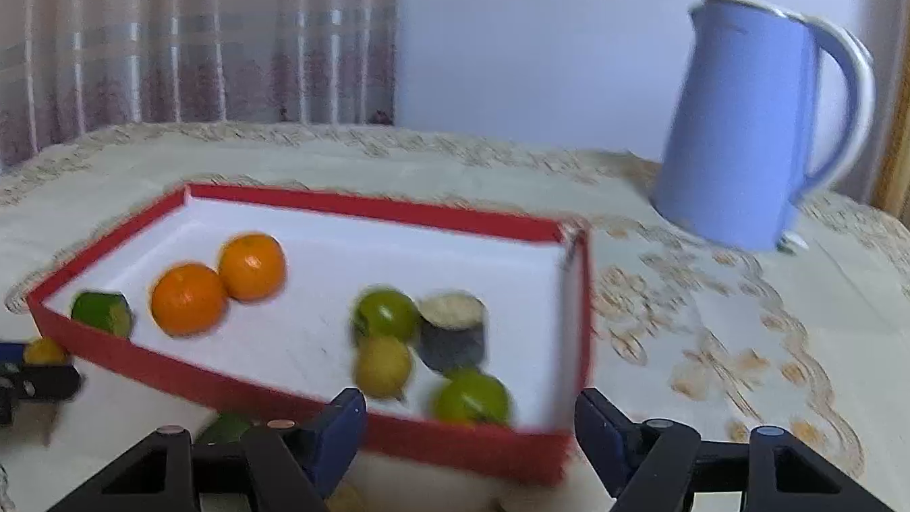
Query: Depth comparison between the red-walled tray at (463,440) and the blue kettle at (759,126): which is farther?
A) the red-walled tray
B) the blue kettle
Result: B) the blue kettle
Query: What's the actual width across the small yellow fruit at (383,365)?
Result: 1.1 inches
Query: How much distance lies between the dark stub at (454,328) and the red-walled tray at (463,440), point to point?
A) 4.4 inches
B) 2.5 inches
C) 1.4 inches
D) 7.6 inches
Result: B) 2.5 inches
